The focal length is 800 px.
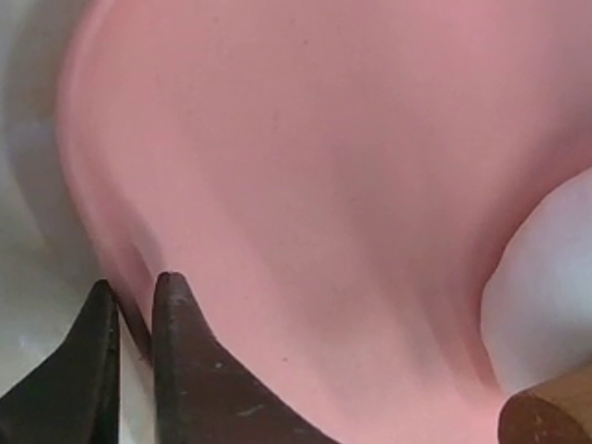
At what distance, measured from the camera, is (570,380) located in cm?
17.6

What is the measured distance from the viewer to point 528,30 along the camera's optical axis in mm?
182

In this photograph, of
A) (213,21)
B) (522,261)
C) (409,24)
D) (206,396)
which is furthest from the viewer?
(522,261)

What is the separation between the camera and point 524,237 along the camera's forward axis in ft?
0.640

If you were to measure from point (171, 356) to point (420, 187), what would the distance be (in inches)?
3.53

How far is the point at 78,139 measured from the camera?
0.449 ft

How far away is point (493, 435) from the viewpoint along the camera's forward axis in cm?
21.9

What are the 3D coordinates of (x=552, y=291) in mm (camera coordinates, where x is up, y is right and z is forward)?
(-15, 54, 189)

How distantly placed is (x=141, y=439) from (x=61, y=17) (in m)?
0.071

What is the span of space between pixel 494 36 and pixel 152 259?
0.285 feet

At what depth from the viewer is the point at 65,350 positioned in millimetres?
103

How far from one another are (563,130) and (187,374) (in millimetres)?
129

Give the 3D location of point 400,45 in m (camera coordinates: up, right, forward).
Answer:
(0.036, 0.020, 0.166)

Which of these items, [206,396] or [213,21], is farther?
[213,21]

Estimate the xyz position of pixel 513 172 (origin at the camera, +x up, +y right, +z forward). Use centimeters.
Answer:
(1.1, 4.7, 19.2)

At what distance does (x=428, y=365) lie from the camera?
19.7 cm

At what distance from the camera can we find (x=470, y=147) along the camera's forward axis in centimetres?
18.3

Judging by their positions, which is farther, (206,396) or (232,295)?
(232,295)

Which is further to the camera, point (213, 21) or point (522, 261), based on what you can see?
point (522, 261)

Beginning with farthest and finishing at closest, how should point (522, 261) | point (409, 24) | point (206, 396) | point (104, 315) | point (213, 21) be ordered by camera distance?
point (522, 261), point (409, 24), point (213, 21), point (104, 315), point (206, 396)

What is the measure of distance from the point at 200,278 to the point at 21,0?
63 millimetres

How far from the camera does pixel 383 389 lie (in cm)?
19.2

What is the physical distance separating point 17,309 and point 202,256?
37mm
